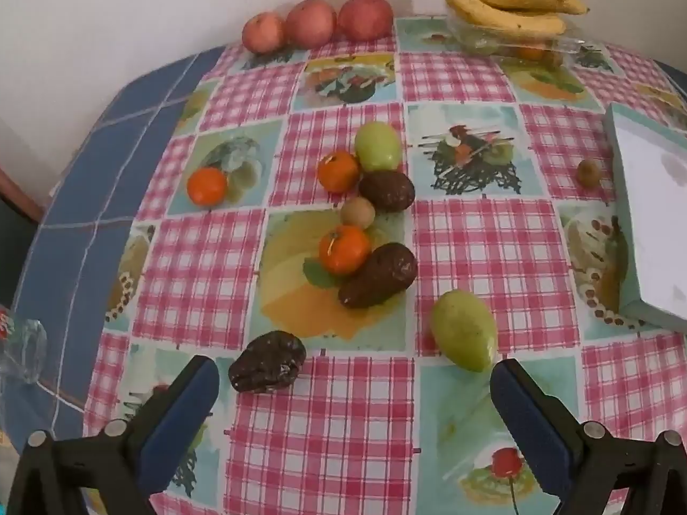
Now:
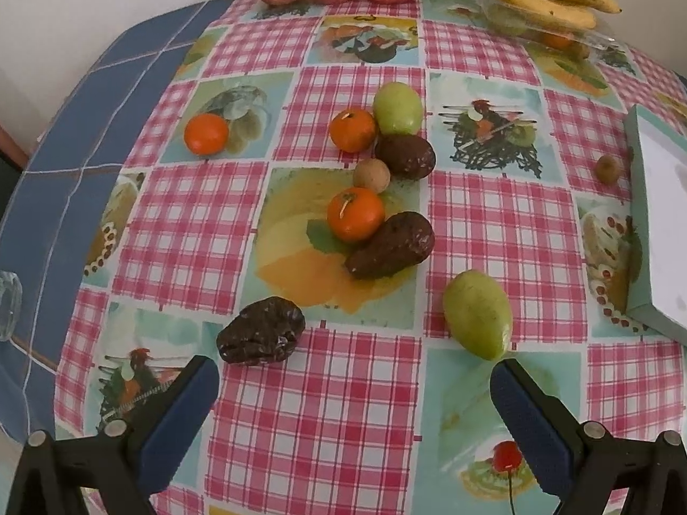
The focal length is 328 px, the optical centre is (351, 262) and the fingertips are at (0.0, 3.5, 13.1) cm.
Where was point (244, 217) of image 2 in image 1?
[246, 260]
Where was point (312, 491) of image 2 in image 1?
[322, 505]
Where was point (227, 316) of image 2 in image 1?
[237, 351]
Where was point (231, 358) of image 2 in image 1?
[242, 388]
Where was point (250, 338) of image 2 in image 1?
[256, 368]
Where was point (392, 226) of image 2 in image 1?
[377, 258]
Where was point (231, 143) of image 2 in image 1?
[230, 193]
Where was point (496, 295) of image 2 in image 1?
[479, 311]
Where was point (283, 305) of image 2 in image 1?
[283, 337]
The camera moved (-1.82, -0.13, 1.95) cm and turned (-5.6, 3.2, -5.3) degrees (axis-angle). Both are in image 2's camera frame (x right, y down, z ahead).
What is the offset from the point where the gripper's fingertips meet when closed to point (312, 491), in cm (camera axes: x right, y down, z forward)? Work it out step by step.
Match in image 1: (322, 505)
Lens distortion: too large to triangulate
Estimated depth ≈ 15.6 cm
Right of the camera ≈ -2.3 cm
Down from the camera ≈ 13.4 cm
Offset = (right, down, depth) − fingertips = (-2.3, 13.4, 15.6) − (0.0, 3.5, 13.1) = (-2.3, 9.9, 2.5) cm
Would closing now pinch that exact spot? no
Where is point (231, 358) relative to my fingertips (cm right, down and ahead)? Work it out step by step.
Match in image 1: (242, 388)
Lens distortion: too large to triangulate
Estimated depth ≈ 17.8 cm
Right of the camera ≈ -7.1 cm
Down from the camera ≈ 5.7 cm
Offset = (right, down, depth) − fingertips = (-7.1, 5.7, 17.8) − (0.0, 3.5, 13.1) = (-7.1, 2.2, 4.7) cm
Would closing now pinch that exact spot? no
